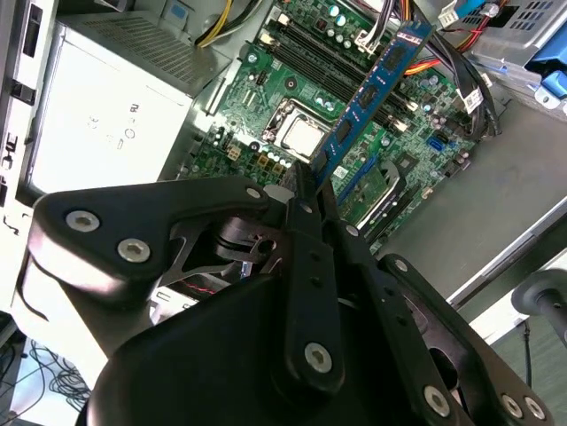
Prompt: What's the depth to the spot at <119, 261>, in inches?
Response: The depth is 2.8 in.

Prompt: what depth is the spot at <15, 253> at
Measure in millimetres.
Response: The camera is 261 mm from the spot at <15, 253>.

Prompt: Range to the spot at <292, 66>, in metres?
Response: I'd estimate 0.324 m.

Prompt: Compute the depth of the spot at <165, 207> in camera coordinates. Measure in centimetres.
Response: Its depth is about 9.0 cm.

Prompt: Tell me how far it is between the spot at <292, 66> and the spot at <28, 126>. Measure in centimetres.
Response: My estimate is 21.5 cm.

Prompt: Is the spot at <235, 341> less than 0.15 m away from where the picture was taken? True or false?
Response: True

